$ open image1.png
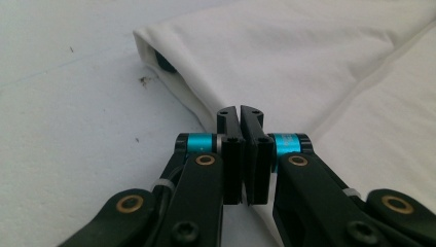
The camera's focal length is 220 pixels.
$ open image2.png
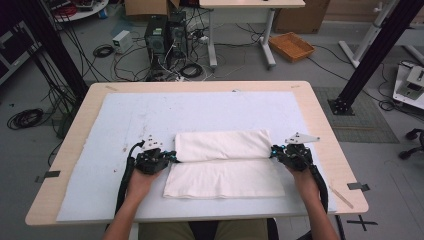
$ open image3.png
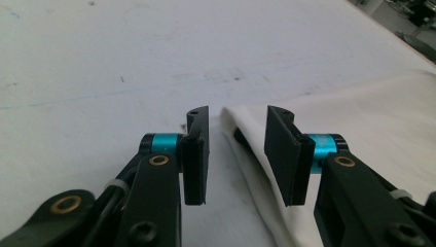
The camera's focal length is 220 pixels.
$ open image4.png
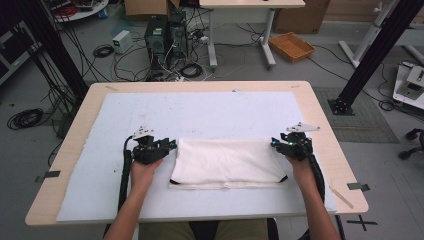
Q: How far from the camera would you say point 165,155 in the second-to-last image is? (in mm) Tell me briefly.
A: Looks like 74 mm.
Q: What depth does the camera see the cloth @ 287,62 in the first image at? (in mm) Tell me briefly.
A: Roughly 171 mm from the viewpoint.
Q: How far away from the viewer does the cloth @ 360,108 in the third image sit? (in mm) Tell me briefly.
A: Roughly 237 mm from the viewpoint.
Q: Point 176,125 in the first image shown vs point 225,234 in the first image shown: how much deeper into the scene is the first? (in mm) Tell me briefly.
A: It's 29 mm farther away.
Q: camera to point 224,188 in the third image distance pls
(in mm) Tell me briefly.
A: Point 224,188 in the third image sits about 134 mm away.
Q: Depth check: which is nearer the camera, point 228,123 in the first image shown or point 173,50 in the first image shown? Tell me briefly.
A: That's point 228,123 in the first image shown.
